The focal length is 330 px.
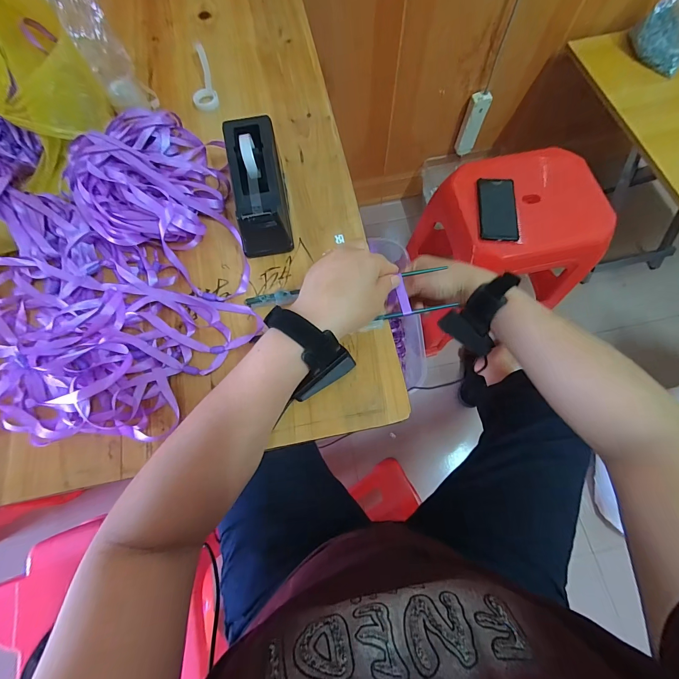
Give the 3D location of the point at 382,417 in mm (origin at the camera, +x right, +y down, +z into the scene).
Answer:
(44, 80, 335)

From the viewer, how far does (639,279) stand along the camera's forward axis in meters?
1.135

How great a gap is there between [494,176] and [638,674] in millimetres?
780

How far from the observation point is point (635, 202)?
1.084 m

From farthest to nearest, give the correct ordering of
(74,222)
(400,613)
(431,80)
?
(431,80), (74,222), (400,613)

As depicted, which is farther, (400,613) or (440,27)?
(440,27)

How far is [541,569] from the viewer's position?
0.413m

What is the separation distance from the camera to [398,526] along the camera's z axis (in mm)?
416

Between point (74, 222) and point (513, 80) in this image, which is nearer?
point (74, 222)

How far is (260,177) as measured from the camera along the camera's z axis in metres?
0.368

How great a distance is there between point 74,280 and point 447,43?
3.251ft

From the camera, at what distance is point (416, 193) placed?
1.253 metres

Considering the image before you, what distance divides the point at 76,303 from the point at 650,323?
1529 millimetres

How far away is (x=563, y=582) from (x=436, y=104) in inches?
45.27

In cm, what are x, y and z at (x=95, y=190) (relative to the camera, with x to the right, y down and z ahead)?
(-29.4, -17.9, 39.3)

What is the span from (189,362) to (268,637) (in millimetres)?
252

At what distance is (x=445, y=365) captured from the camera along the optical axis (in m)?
1.047

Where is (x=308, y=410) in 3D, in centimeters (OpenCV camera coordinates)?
(-3.2, 7.4, 33.8)

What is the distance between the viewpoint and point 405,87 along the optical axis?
891mm

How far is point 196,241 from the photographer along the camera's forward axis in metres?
0.406

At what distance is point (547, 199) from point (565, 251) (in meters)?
0.123

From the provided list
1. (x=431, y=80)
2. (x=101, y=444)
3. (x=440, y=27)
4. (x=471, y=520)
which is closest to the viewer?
(x=101, y=444)

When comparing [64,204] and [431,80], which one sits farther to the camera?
[431,80]
